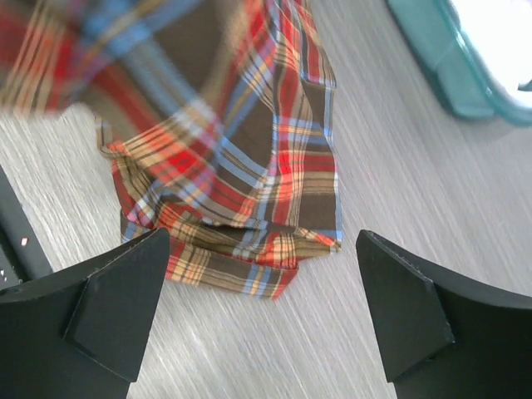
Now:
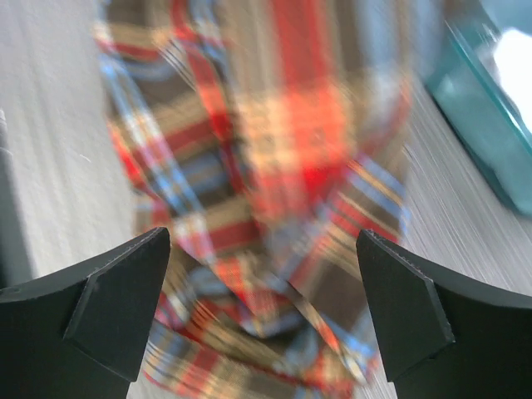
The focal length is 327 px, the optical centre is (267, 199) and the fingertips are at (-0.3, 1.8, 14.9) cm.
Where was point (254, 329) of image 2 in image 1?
[212, 222]
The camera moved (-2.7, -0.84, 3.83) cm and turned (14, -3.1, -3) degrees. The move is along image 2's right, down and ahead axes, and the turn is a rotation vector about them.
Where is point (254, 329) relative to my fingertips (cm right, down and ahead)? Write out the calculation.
Match in image 1: (212, 222)
Lens distortion: small
Corrected for the turn = (212, 222) rotated by (-14, 3.1, 3) degrees = (225, 302)
Disparity in x = 225 − 254 = -29 px
Pixels from centre = 225 − 267 = -42 px
Depth = (focal length × move right − pixels from centre × move ahead) ÷ disparity = (327 × (-2.7) − (-42) × 3.83) ÷ (-29) = (-882.9 − (-160.86)) ÷ (-29) = -722.04 ÷ (-29) = 24.9 cm
Right of the camera = (x − centre x) × depth ÷ focal length = (254 − 267) × 24.9 ÷ 327 = -1.0 cm
Down from the camera = (y − centre y) × depth ÷ focal length = (329 − 199) × 24.9 ÷ 327 = 9.9 cm
Offset = (right, down, depth) − fingertips = (-1.0, 9.9, 24.9) − (-0.3, 1.8, 14.9) = (-0.7, 8.1, 10.0) cm
Is that point where the fingertips would close? no
